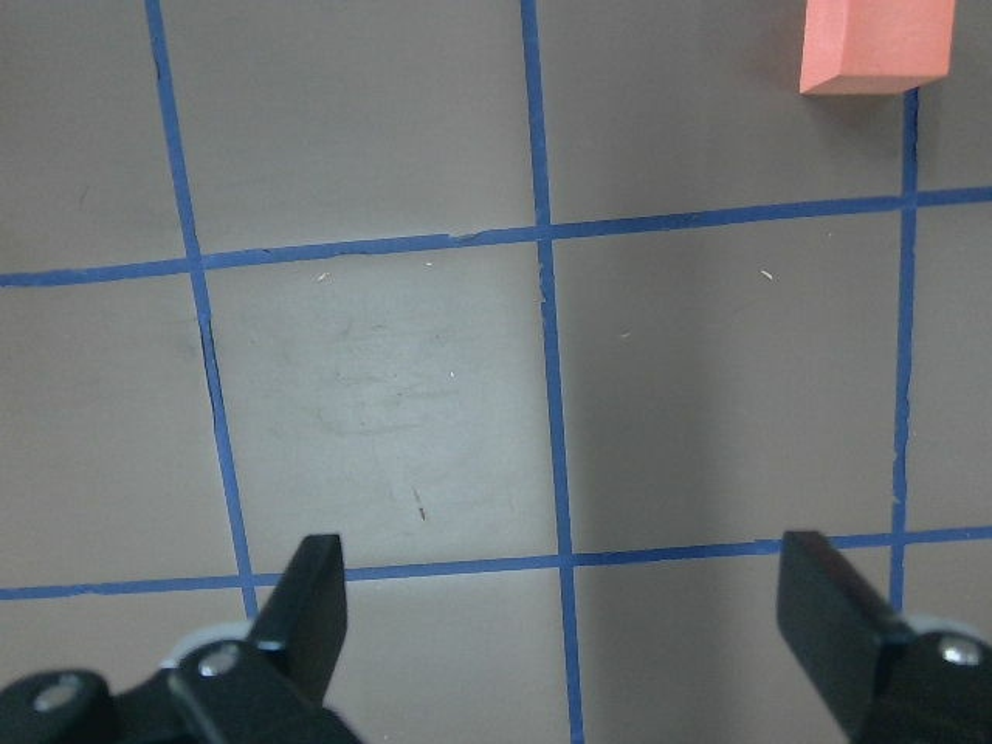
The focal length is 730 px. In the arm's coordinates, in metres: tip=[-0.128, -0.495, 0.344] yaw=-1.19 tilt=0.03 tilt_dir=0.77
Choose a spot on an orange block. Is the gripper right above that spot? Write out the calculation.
Orange block: pixel (865, 45)
Going straight down, the gripper lands at: (542, 335)
Offset right in the picture ≈ 0.182 m
Offset up in the picture ≈ 0.169 m
Picture right, in the arm's axes = (cos(yaw), sin(yaw)) = (cos(-1.19), sin(-1.19)) = (0.372, -0.928)
Picture up, in the arm's axes = (-sin(yaw), cos(yaw)) = (0.928, 0.372)
Move = offset right × picture right + offset up × picture up = 0.182 × (0.372, -0.928) + 0.169 × (0.928, 0.372) = (0.225, -0.106) m
New position = tip + move = (-0.128, -0.495) + (0.225, -0.106) = (0.097, -0.601) m
Distance to move = √(0.225² + (-0.106)²) = 0.249 m
Lined up (within 0.02 m)? 0.249 ≥ 0.02, so no
